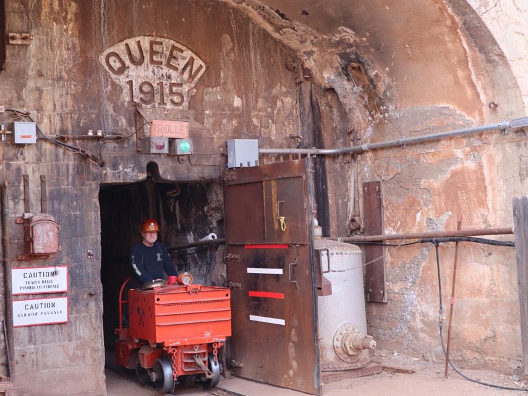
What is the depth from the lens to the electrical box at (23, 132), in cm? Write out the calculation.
Opposite edges: (13, 130), (36, 130)
Actual span across the line of sight: about 23.6 cm
Span in pixels = 36 - 13 = 23 px
Focal length: about 700 px
Depth = focal length * actual span / span in pixels = 700 * 23.6 / 23 = 718.3 cm
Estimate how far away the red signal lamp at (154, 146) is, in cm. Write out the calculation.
Opposite edges: (141, 145), (169, 145)
Actual span across the line of sight: about 31.0 cm
Span in pixels = 169 - 141 = 28 px
Depth = focal length * actual span / span in pixels = 700 * 31.0 / 28 = 775.0 cm
